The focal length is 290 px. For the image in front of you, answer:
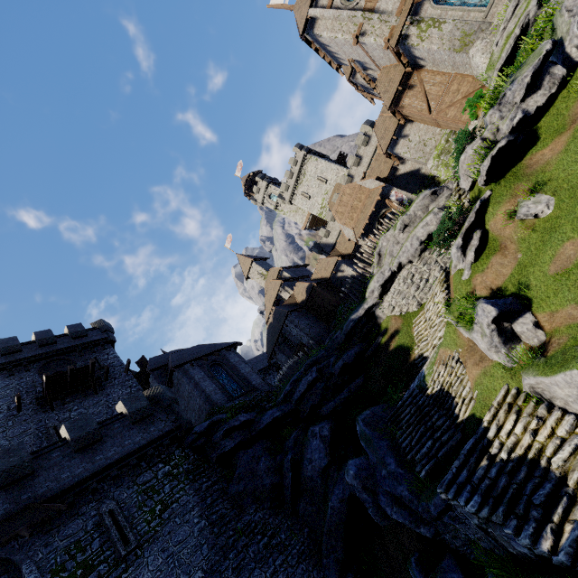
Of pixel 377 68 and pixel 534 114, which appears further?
pixel 377 68

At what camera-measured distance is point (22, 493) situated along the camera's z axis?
1348cm

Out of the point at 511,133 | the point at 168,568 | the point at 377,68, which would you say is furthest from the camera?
the point at 377,68

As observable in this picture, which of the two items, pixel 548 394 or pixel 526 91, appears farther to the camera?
pixel 526 91

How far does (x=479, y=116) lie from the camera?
19594 mm

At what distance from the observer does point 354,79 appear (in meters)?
31.9

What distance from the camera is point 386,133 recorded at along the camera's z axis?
27.9 meters

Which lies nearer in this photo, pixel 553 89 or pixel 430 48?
pixel 553 89

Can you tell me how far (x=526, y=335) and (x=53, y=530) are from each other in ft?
68.5

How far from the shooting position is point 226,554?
14281mm

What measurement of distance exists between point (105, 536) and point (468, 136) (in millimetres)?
24903

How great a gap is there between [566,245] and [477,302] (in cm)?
299

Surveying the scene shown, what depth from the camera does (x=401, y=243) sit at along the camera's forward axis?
20781 millimetres

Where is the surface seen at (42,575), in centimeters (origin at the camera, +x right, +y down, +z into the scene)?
(-1007, 1174, 1183)

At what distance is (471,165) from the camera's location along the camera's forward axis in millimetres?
12898

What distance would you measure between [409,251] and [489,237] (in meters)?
7.67

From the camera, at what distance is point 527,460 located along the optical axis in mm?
7645

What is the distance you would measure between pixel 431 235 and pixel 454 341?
917 centimetres

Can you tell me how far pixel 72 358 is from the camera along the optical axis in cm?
2742

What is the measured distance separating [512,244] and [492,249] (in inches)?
32.6

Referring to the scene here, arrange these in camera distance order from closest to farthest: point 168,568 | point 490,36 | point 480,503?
point 480,503
point 168,568
point 490,36

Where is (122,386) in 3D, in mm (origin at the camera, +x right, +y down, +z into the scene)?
(-15405, 8976, 26719)

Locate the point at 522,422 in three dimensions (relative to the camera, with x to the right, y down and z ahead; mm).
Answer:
(6709, 3828, 8305)
